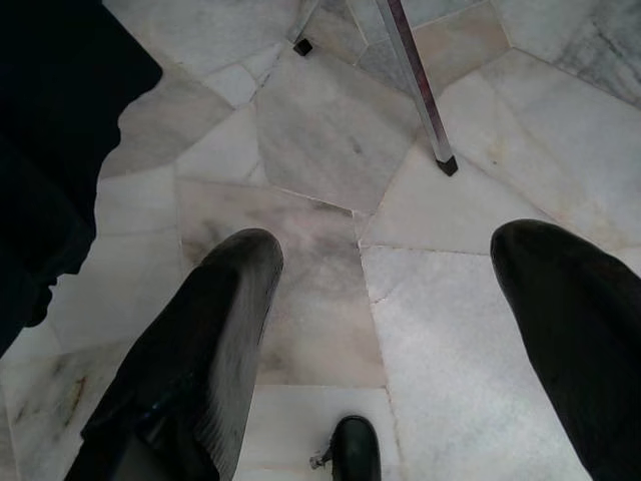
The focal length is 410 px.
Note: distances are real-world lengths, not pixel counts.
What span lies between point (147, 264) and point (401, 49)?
21.39 inches

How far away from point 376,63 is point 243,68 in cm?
25.7

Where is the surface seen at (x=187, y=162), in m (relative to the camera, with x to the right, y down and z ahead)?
(-0.256, -0.139, 0.757)

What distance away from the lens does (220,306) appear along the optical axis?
0.064 m

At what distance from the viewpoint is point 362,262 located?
67.6 centimetres

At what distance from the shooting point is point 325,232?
0.694 m

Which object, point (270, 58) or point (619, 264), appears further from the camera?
point (270, 58)

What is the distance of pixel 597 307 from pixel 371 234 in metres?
0.621

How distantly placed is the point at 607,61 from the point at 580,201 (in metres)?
0.271

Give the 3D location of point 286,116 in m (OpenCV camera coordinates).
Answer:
(-0.069, -0.225, 0.754)

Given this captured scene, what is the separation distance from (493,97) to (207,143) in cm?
52.9

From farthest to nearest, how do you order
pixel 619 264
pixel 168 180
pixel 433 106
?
pixel 168 180, pixel 433 106, pixel 619 264

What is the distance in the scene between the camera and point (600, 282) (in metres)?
0.066

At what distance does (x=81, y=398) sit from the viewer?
673 mm

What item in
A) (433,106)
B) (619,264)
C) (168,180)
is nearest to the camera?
(619,264)

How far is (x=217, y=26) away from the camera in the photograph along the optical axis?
2.692 ft

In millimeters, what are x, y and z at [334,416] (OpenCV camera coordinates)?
(16, 278, 626)

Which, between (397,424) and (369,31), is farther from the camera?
(369,31)

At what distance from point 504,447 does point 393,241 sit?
13.72 inches

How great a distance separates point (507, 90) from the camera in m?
0.724

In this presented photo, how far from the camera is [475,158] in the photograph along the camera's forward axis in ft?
2.296

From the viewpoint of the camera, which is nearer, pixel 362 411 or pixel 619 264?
pixel 619 264

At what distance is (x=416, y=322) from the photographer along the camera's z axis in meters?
0.646
